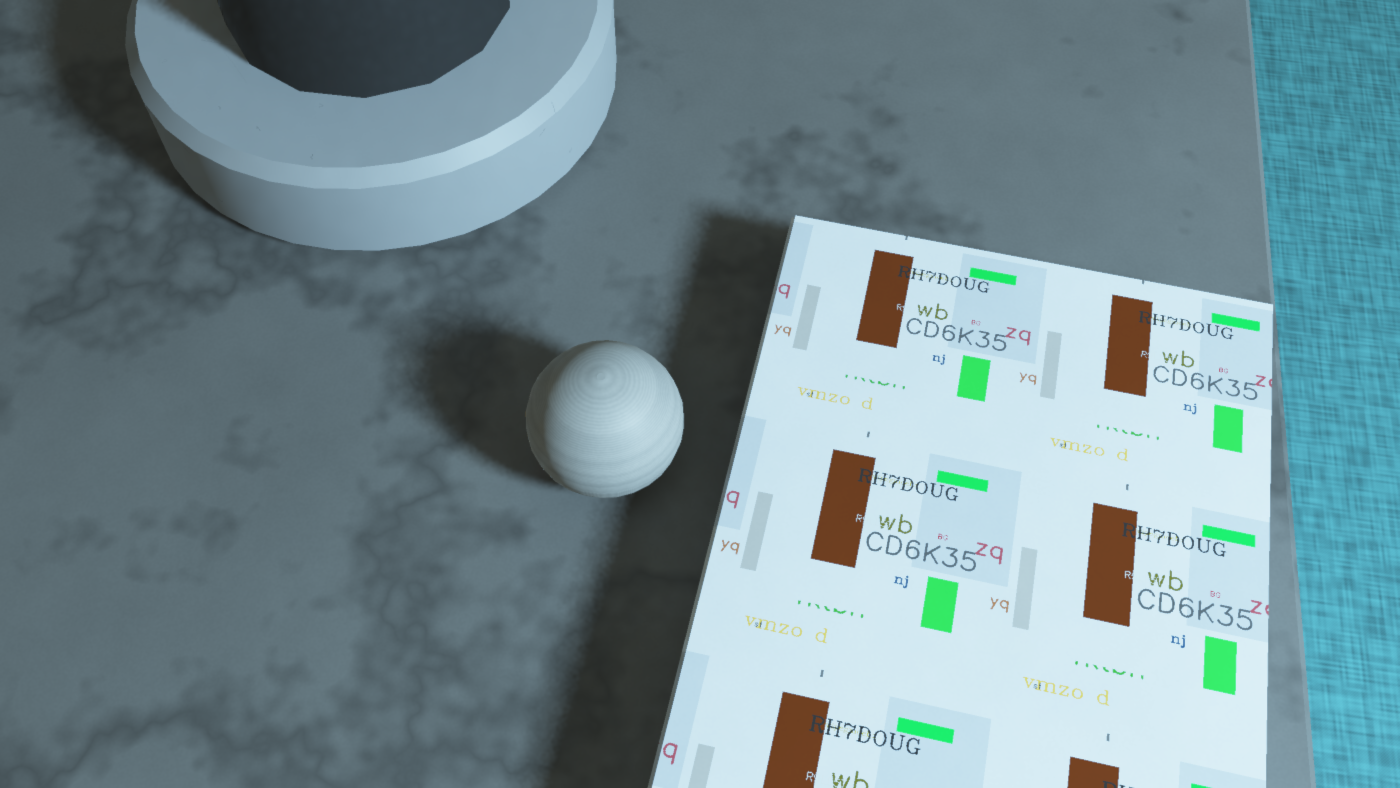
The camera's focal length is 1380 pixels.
The ball at pixel (604, 419) appears at a camera distance of 32.9 centimeters.
The distance from the camera to the spot at (310, 747) is 32.4 centimeters.
In this image, the depth of the spot at (415, 172) is roughly 37.5 centimeters.
The camera depth at the spot at (1354, 581) is 112.6 centimeters.
The ball at pixel (604, 419) lies at a distance from the spot at (1261, 123) of about 124.6 centimeters.
Seen from the camera, the spot at (1261, 123) lies at a depth of 139.1 centimeters.
The distance from the camera to the spot at (1362, 257) is 130.3 centimeters.
